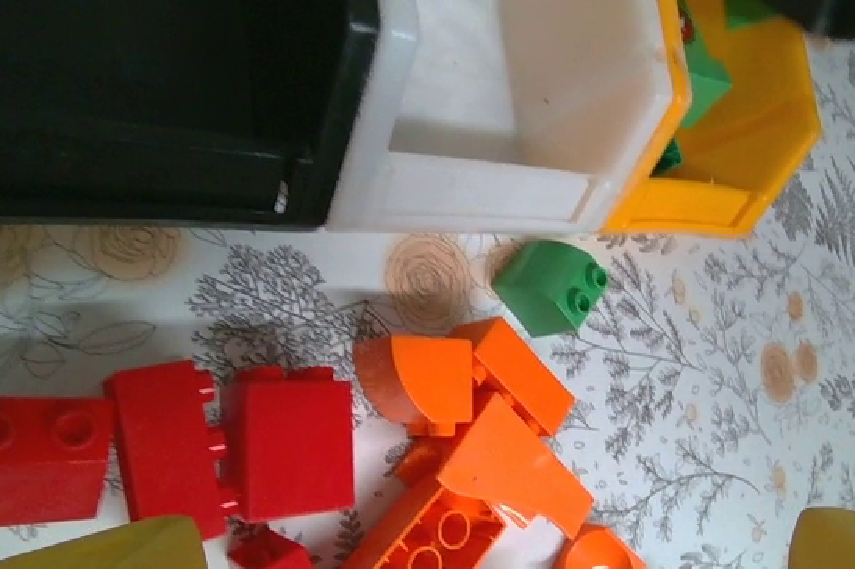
Input: I'm curious how wide the green brick at (550, 285) is. In meters, please.
Output: 0.04 m wide.
Input: Which one's nearer, the orange-yellow bin or the red lego at (44, 447)?
Output: The red lego, I think.
Input: The red lego at (44, 447) from the green brick at (550, 285), distance? In meters, please.
Output: It comes to 0.18 m.
